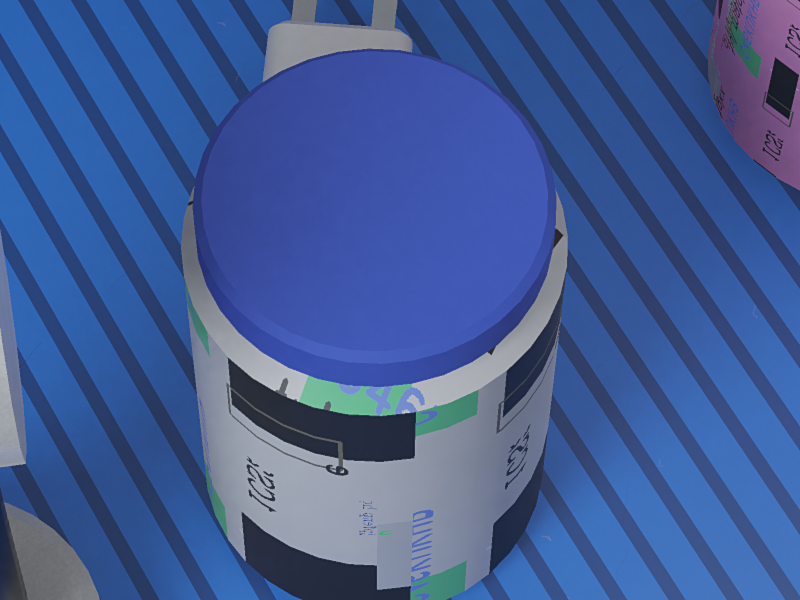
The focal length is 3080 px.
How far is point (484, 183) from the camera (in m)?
0.674
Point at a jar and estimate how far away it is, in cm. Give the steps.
Location: (374, 324)
Edges: (189, 324), (559, 324)
Apparent size = 559 − 189 = 370 px
Actual size ≈ 8.3 cm
Distance = focal length × actual size ÷ apparent size = 3080 × 8.3 ÷ 370 = 69.1 cm
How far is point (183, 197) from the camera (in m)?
0.832
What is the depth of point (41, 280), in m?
0.820
